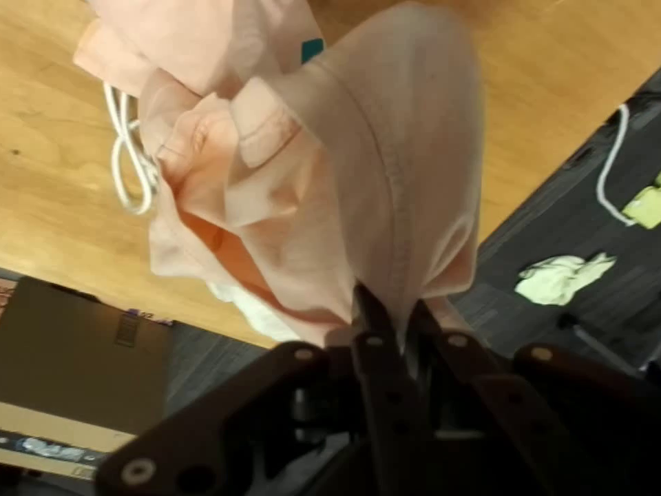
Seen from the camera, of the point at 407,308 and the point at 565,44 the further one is the point at 565,44.
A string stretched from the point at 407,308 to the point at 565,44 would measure 36.2 centimeters.
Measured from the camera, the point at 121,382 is 91.6 centimeters away.
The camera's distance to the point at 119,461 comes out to 8.4 centimeters.
